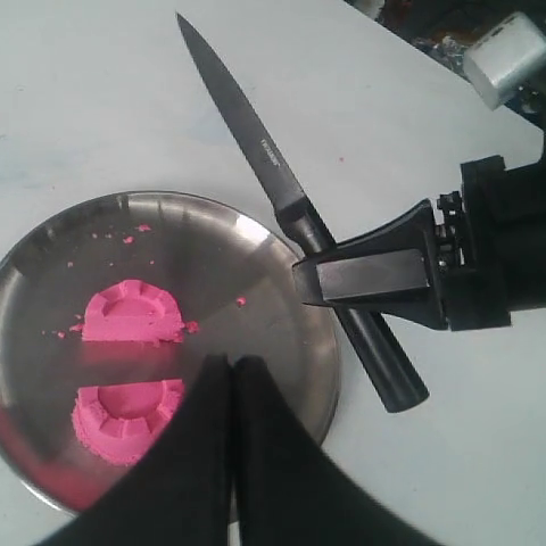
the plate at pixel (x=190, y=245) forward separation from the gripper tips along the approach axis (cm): 34.2
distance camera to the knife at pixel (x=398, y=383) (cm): 26.3
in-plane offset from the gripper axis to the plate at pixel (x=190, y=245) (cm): 3.2 to the left; 9.2 down
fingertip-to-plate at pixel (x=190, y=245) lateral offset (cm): 3.2 to the left
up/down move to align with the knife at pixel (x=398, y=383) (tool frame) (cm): 8.0 down
